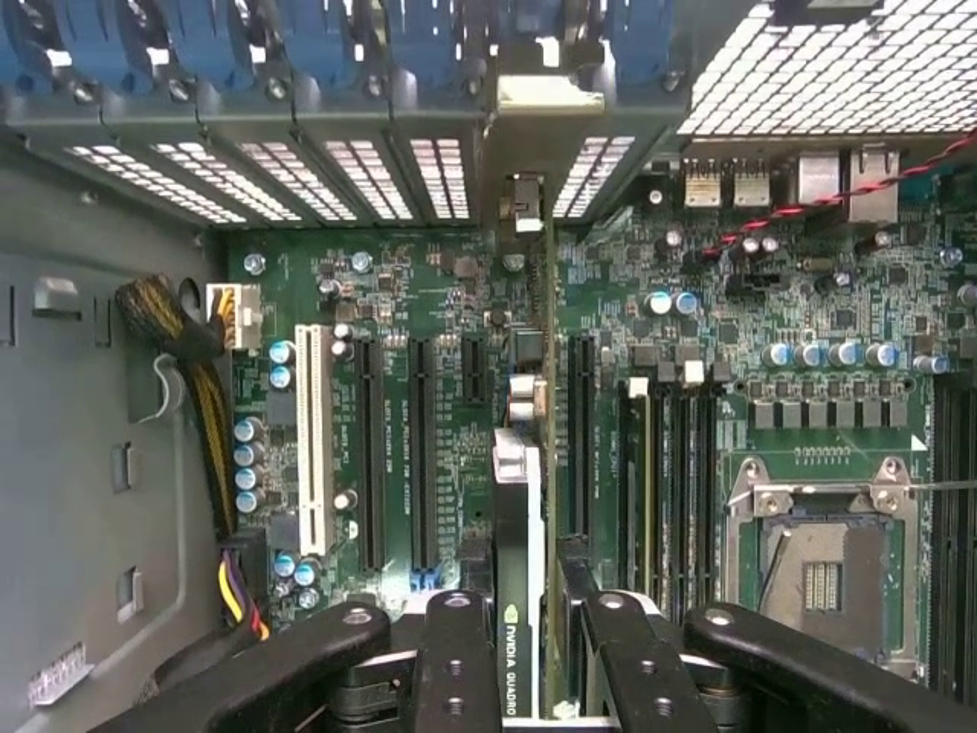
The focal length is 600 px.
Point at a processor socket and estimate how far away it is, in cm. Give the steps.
Location: (825, 574)
Opposite edges: (725, 567), (918, 567)
Size in pixels = 918 - 725 = 193 px
Actual size ~ 7.7 cm
Depth = focal length * actual size / size in pixels = 600 * 7.7 / 193 = 23.9 cm
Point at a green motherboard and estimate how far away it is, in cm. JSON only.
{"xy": [458, 292], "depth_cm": 23.4}
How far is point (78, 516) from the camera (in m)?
0.16
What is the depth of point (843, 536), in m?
0.23
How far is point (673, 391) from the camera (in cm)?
22.7
